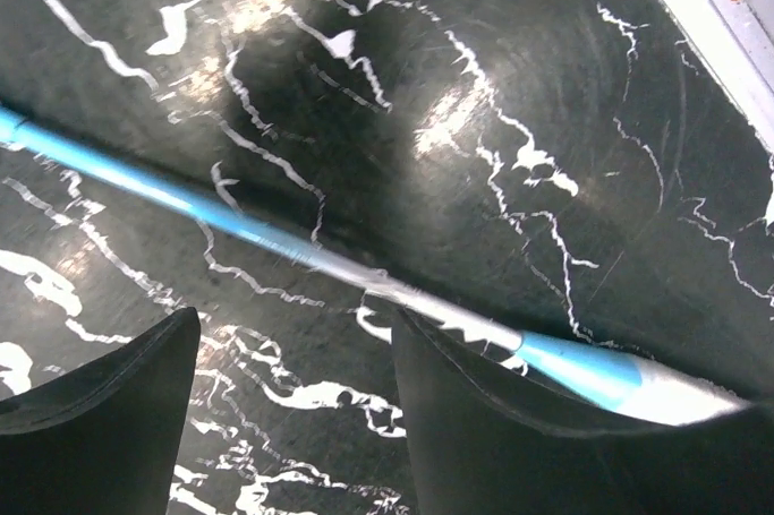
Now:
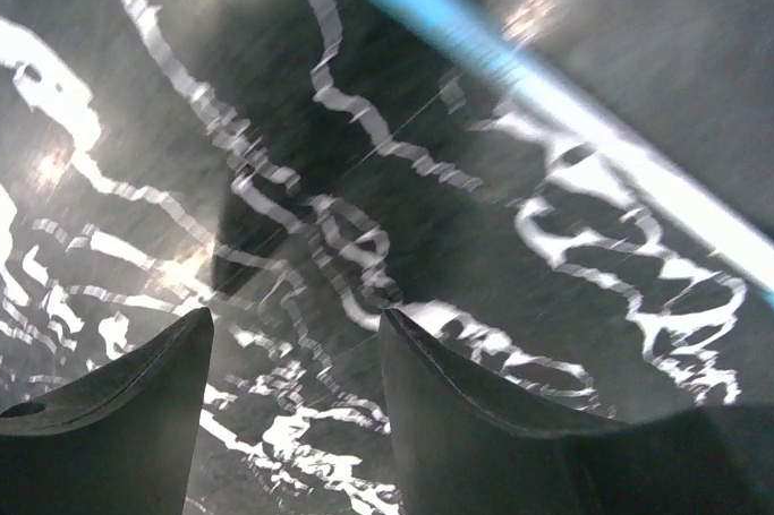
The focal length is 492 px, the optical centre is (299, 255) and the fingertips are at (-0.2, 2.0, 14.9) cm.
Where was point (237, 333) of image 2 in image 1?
[197, 424]
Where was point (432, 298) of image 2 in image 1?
[321, 380]
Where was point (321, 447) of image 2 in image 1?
[282, 508]
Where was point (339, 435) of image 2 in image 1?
[292, 494]
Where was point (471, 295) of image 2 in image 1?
[347, 373]
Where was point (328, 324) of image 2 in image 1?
[258, 408]
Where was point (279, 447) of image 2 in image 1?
[250, 512]
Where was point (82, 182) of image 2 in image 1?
[74, 337]
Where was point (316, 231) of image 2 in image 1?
[232, 346]
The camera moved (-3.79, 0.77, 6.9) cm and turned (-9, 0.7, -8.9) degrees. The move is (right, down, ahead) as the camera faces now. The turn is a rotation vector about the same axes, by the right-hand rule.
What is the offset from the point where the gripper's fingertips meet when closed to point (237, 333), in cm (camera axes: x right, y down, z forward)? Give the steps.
Match in image 1: (197, 424)
Lens distortion: small
Without the rotation = (197, 424) rotated by (9, -0.7, 8.9) degrees = (176, 325)
Shift in x = 176 - 237 = -61 px
Pixels from centre = 176 - 299 = -123 px
Depth = (focal length * move right - pixels from centre * move ahead) / shift = (492 * (-3.79) - (-123) * 6.9) / (-61) = (-1864.68 - (-848.7)) / (-61) = -1015.98 / (-61) = 16.7 cm
Right of the camera = (x - centre x) * depth / focal length = (237 - 299) * 16.7 / 492 = -2.1 cm
Down from the camera = (y - centre y) * depth / focal length = (333 - 255) * 16.7 / 492 = 2.6 cm
Offset = (right, down, depth) - fingertips = (-2.1, 2.6, 16.7) - (-0.2, 2.0, 14.9) = (-1.9, 0.6, 1.8) cm
Between the fingers? maybe
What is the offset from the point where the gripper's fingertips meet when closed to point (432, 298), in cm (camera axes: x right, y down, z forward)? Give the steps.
Match in image 1: (321, 380)
Lens distortion: small
Without the rotation = (321, 380) rotated by (9, -0.7, 8.9) degrees = (301, 302)
Shift in x = 301 - 432 = -131 px
Pixels from centre = 301 - 299 = 2 px
Depth = (focal length * move right - pixels from centre * move ahead) / shift = (492 * (-3.79) - 2 * 6.9) / (-131) = (-1864.68 - 13.8) / (-131) = -1878.48 / (-131) = 14.3 cm
Right of the camera = (x - centre x) * depth / focal length = (432 - 299) * 14.3 / 492 = 3.9 cm
Down from the camera = (y - centre y) * depth / focal length = (298 - 255) * 14.3 / 492 = 1.2 cm
Offset = (right, down, depth) - fingertips = (3.9, 1.2, 14.3) - (-0.2, 2.0, 14.9) = (4.1, -0.8, -0.6) cm
Between the fingers? maybe
